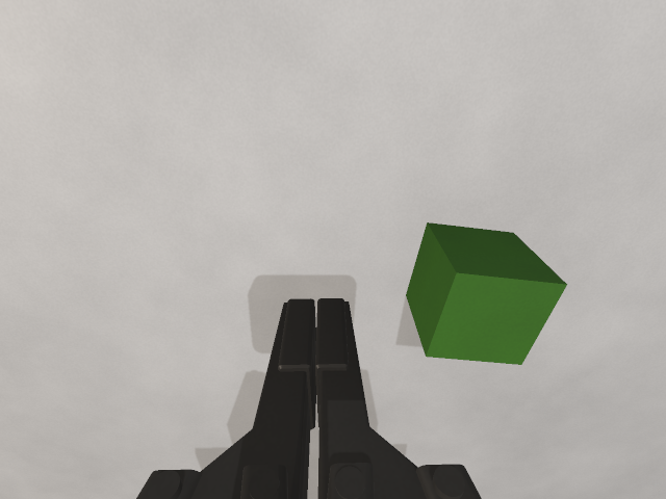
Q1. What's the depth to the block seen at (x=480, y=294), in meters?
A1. 0.10

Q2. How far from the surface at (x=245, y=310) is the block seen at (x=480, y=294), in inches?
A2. 3

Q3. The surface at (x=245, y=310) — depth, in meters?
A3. 0.14

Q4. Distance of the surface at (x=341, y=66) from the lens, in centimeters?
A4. 9

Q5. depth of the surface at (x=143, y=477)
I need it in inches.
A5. 8

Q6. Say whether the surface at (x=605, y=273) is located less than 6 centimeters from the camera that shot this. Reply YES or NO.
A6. NO

